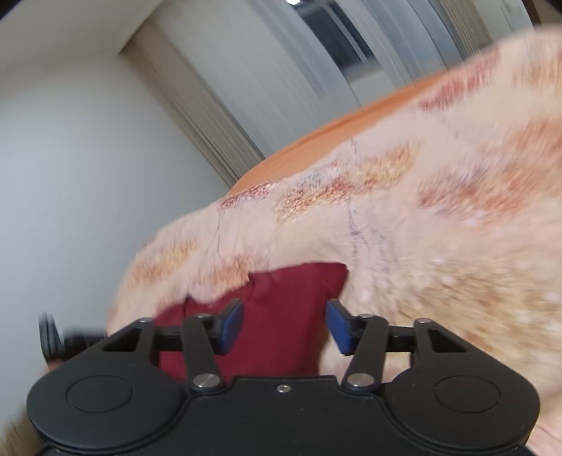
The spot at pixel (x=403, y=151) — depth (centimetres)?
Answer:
Depth: 38.7 cm.
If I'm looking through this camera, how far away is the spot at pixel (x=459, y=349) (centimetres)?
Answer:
Approximately 6.4 cm.
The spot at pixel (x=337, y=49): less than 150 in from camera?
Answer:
yep
